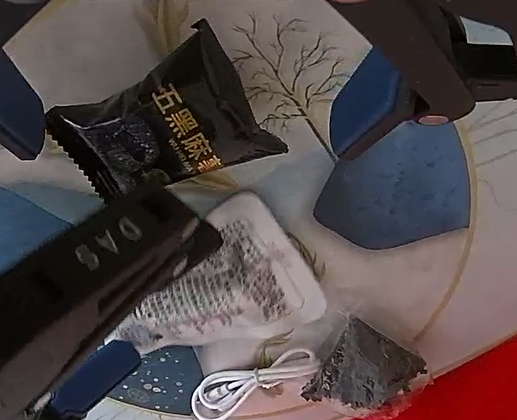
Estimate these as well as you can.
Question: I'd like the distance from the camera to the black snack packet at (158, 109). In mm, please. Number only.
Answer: 172

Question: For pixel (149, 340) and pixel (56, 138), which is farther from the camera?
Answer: pixel (149, 340)

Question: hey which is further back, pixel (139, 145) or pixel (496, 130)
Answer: pixel (496, 130)

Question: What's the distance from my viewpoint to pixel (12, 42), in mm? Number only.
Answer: 188

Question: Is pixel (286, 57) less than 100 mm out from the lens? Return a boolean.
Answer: false

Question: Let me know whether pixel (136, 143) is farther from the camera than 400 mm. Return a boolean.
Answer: false

